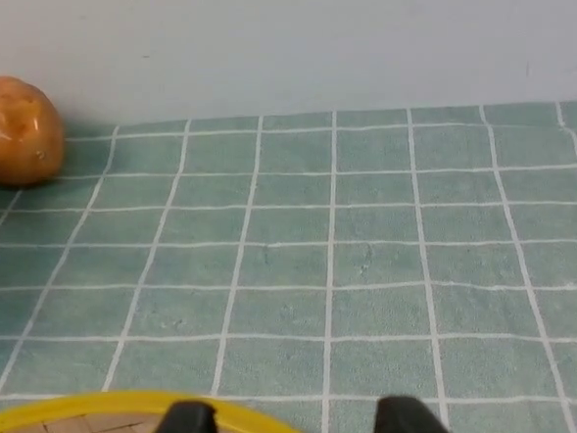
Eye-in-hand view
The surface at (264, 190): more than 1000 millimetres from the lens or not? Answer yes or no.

No.

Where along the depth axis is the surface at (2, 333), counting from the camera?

430 millimetres.

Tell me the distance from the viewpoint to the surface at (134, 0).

568 millimetres.

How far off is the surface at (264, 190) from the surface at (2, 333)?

177 millimetres.

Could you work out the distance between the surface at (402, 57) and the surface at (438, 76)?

28 millimetres.

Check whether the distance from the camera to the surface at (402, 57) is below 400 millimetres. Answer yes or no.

No.

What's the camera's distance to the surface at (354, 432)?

353 millimetres.

